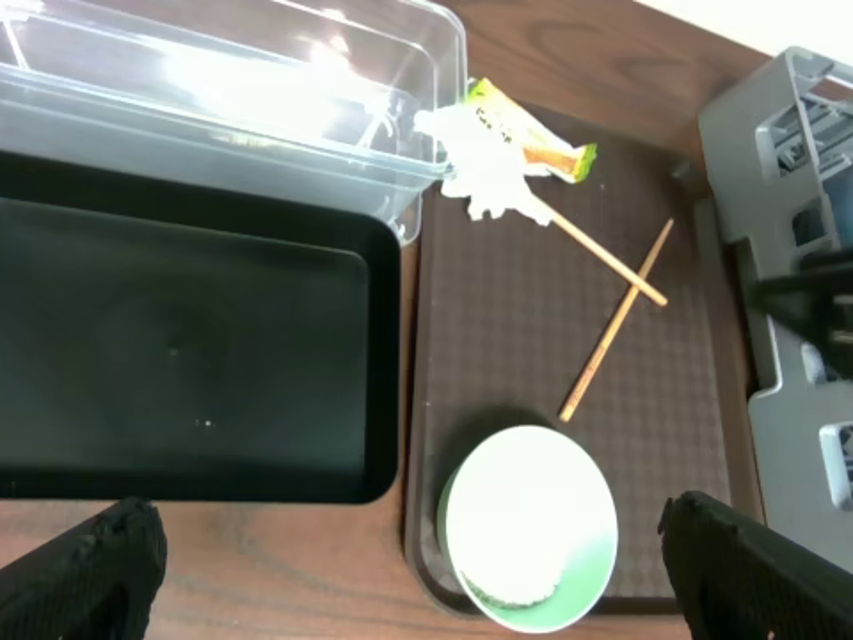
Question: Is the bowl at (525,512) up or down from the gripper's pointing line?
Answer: down

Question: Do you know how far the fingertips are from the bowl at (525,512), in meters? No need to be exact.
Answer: 0.32

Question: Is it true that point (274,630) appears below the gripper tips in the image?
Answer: yes

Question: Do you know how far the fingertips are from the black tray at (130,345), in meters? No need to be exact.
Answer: 0.30

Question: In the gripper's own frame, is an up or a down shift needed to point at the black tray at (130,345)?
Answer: down

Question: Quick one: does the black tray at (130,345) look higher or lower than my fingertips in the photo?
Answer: higher

